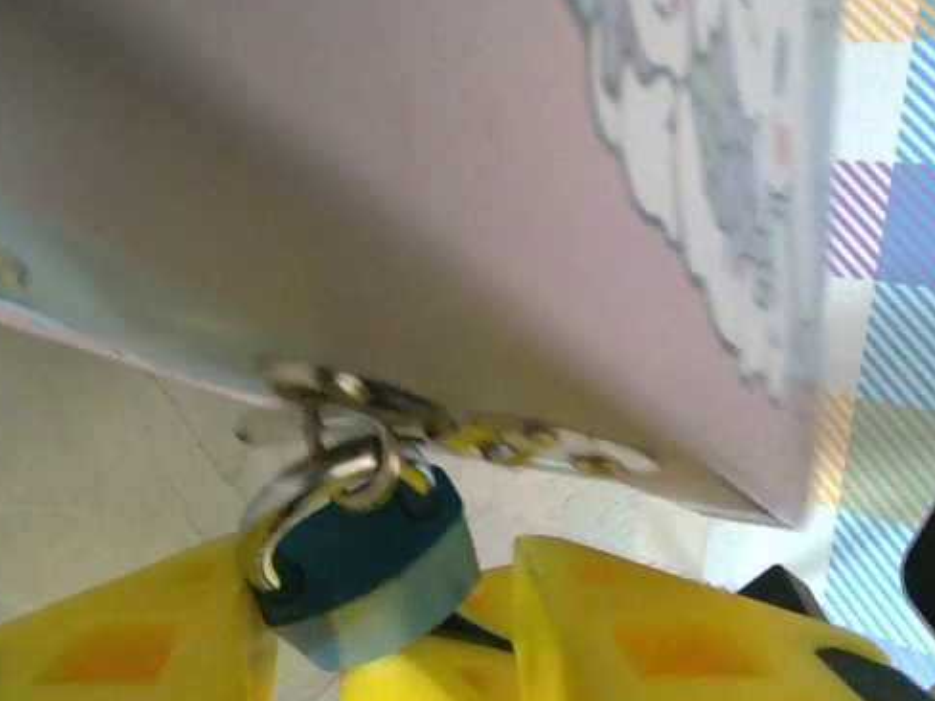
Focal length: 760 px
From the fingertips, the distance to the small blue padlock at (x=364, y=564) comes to 8 mm.
